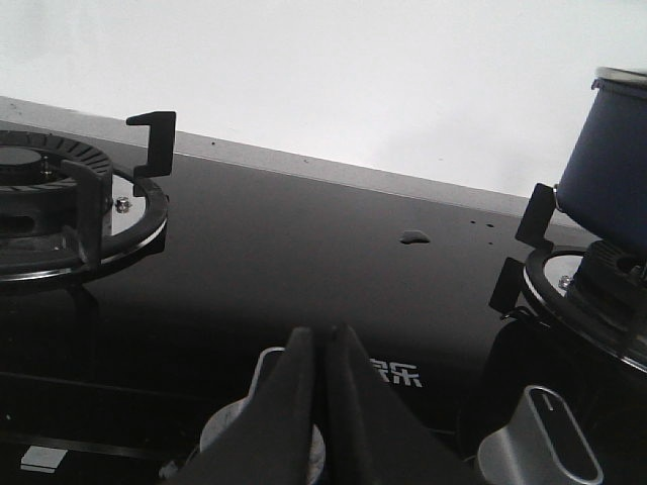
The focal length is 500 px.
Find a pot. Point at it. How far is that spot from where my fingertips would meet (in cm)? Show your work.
Where the fingertips would meet: pixel (322, 364), depth ≈ 11.6 cm
Pot: pixel (610, 153), depth ≈ 30.7 cm
Forward = object depth - fingertip depth = 30.7 - 11.6 = 19.1 cm
Right of the fingertips ≈ 17.5 cm
Down from the fingertips ≈ -7.5 cm
Total distance = √(forward² + right² + down²) = √(19.1² + 17.5² + (-7.5)²) = 27.0 cm
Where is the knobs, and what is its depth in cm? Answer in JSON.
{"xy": [540, 444], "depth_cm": 16.0}
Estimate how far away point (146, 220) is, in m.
0.32
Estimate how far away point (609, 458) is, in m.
0.22
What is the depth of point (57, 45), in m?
0.51
